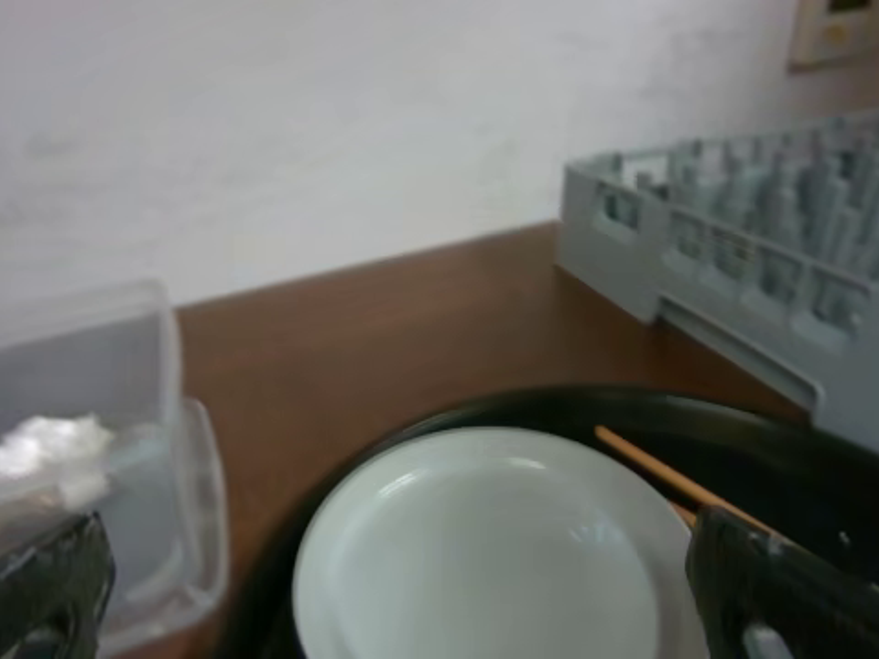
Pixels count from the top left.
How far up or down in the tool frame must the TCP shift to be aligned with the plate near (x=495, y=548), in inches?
The gripper should go 6.4 inches down.
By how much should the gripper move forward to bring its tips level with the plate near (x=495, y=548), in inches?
Approximately 6.1 inches.
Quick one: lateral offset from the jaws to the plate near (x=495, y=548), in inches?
Looks like 1.9 inches right.
